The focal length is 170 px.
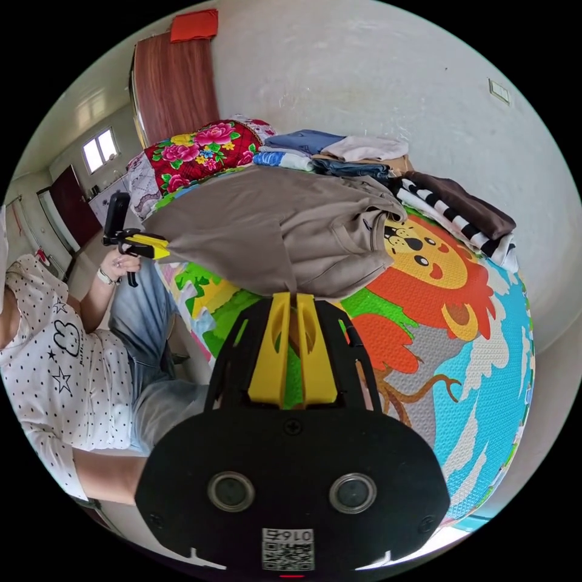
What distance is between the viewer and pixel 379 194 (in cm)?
48.8

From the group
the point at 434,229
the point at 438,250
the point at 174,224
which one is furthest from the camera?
the point at 174,224

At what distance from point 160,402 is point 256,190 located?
29.66 inches

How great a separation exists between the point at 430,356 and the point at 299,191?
59.8 cm

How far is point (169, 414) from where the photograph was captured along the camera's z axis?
28.8 cm

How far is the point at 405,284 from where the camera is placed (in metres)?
0.27

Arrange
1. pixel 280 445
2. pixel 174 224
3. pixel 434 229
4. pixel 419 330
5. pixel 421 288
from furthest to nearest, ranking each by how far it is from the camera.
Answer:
1. pixel 174 224
2. pixel 434 229
3. pixel 421 288
4. pixel 419 330
5. pixel 280 445

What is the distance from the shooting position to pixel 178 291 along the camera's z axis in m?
0.31

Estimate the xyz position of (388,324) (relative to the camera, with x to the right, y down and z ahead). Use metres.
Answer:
(0.139, 0.041, 0.227)

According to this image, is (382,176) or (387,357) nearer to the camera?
(387,357)

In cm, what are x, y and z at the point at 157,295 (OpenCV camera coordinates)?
(-56.5, -0.4, 58.2)

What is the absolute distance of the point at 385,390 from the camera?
17.5 centimetres

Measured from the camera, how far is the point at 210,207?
20.51 inches

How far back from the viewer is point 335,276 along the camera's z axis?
27.4cm

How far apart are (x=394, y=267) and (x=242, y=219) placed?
1.301 feet

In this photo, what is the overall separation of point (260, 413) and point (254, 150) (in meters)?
1.36

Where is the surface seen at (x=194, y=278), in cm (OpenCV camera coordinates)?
(-20.2, -3.7, 31.5)

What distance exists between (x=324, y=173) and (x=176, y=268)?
70.0cm

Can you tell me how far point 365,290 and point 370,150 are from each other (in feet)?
2.04

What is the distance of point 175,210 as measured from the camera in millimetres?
567

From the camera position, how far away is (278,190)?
0.55m

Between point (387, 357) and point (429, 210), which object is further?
point (429, 210)
